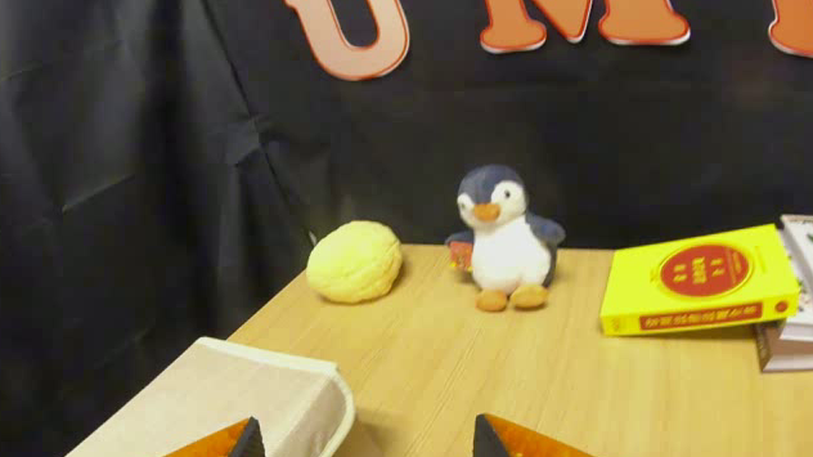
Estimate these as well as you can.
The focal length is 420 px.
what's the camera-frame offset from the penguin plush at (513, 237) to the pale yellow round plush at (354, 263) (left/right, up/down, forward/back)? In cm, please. left: 22.9, down: 4.4, forward: 10.1
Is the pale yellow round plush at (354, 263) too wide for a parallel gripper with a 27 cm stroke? no
